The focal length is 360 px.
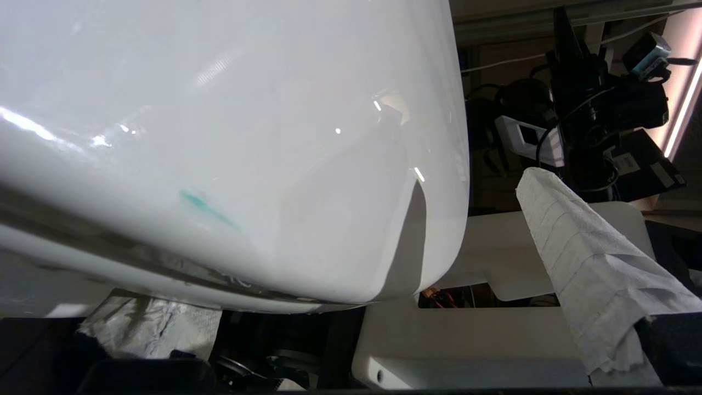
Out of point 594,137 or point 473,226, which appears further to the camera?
point 594,137

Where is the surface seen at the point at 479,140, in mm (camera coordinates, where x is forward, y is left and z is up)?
(556, -205, 98)

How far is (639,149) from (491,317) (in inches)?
33.09

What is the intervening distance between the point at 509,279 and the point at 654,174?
29.09 inches

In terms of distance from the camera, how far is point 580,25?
879mm

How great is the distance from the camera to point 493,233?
36.6 cm

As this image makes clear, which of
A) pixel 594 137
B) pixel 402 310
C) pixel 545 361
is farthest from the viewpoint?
pixel 594 137

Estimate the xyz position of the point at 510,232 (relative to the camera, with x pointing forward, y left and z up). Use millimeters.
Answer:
(356, -163, -30)

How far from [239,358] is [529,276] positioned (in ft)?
1.344

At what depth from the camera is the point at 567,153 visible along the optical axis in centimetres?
53.5

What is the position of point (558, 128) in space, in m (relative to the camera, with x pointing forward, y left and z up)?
(0.512, -0.306, 0.108)

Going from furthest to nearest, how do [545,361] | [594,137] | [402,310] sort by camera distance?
1. [594,137]
2. [402,310]
3. [545,361]

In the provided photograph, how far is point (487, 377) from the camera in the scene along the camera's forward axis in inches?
12.21

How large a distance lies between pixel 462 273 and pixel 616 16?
0.855 m

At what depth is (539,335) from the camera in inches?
11.24

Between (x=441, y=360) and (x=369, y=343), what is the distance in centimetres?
7.1

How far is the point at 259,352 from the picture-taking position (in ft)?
1.841

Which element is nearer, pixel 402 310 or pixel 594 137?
pixel 402 310

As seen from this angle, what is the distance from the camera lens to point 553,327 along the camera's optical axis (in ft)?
0.928

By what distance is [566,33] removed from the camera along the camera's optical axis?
0.448 m

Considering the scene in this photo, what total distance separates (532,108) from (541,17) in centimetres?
55.0

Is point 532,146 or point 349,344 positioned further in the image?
point 532,146

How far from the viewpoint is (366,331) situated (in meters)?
0.357
